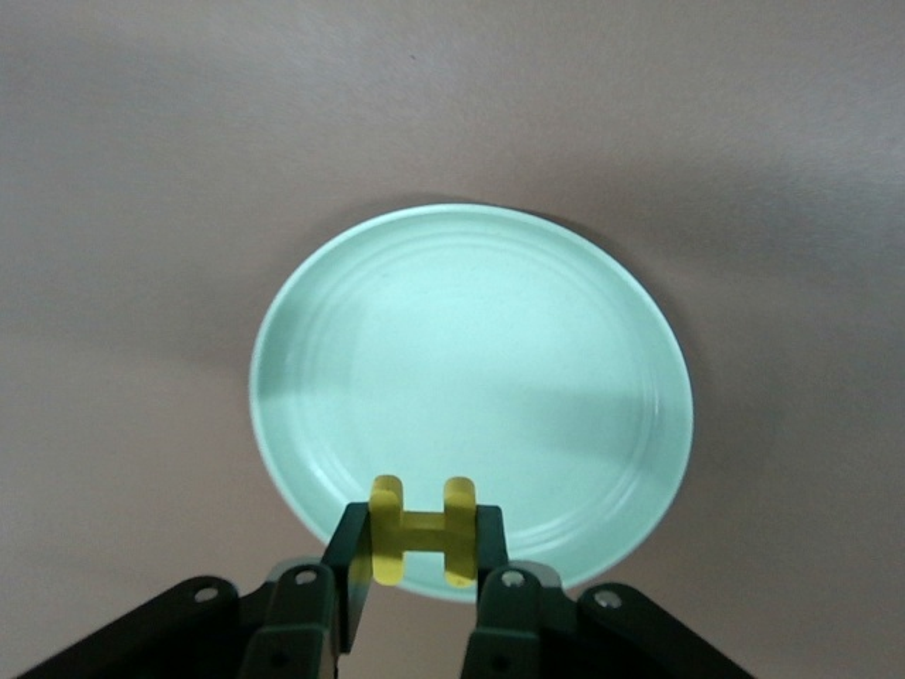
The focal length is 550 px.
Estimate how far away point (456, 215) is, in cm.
22.0
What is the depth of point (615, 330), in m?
0.241
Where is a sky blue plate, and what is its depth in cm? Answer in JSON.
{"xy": [450, 340], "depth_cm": 25.8}
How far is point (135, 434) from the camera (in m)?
0.308
